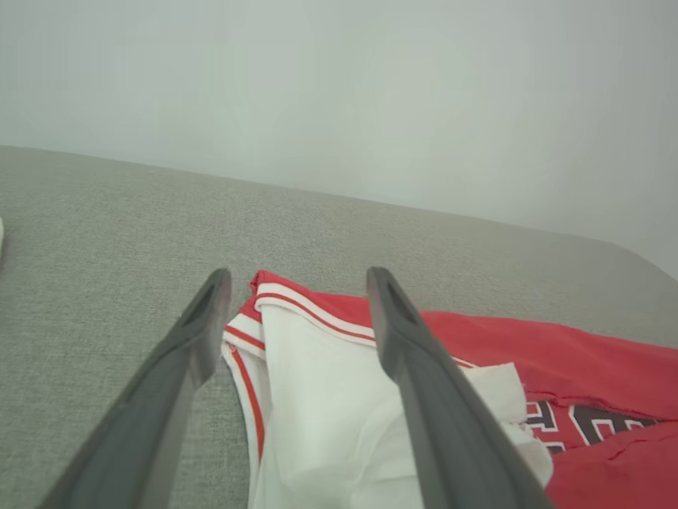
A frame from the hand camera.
Is the surface at column 652, row 187 at less than 40 cm from the camera? (yes/no) -> No.
distance the surface at column 48, row 30 and the surface at column 20, row 184
A rough figure will do. -> 27 cm.
I'm checking: the surface at column 85, row 397 further than 20 cm from the camera? (yes/no) -> No.
Identify whichever of the surface at column 20, row 184 and the surface at column 478, row 235 lies farther from the camera. -> The surface at column 478, row 235.
